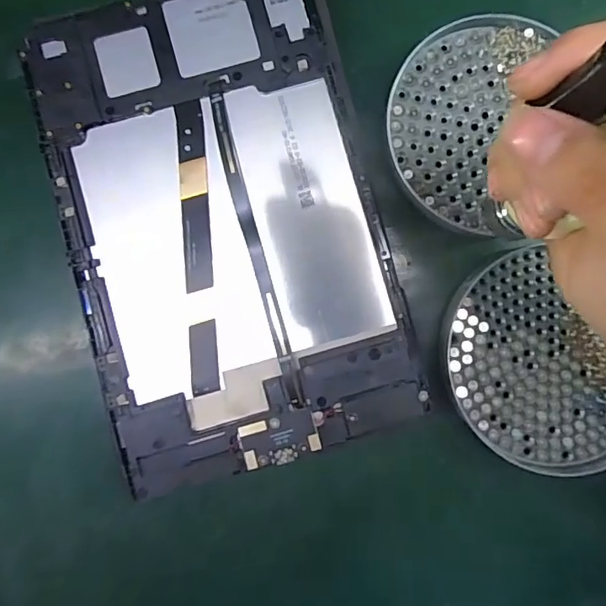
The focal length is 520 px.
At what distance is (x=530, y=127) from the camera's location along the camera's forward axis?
0.140 meters

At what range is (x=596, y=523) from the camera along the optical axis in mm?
356

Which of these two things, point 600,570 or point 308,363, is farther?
point 600,570

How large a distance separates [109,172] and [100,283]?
11.2 cm

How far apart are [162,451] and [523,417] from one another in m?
0.182

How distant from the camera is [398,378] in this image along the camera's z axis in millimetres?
256

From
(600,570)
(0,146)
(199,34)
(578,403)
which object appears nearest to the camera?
(199,34)

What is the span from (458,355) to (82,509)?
0.207 metres

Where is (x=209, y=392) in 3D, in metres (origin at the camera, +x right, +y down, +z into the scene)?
(-0.045, 0.041, 0.261)

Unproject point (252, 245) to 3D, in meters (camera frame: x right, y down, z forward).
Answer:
(-0.025, -0.030, 0.253)

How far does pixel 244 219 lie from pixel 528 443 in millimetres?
186

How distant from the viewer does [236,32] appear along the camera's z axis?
24.7 centimetres

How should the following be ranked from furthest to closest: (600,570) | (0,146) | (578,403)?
1. (0,146)
2. (600,570)
3. (578,403)

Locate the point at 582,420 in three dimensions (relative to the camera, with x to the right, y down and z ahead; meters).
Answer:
(0.145, 0.059, 0.274)

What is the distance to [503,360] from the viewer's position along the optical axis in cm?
27.3

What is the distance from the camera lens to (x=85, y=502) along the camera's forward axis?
0.282 meters

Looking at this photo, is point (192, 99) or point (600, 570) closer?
point (192, 99)

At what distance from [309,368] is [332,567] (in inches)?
4.60

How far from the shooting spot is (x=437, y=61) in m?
0.261

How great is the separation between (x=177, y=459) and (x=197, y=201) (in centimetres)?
12.5

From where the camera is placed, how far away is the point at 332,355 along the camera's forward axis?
10.23 inches

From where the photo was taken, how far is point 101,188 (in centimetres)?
32.9
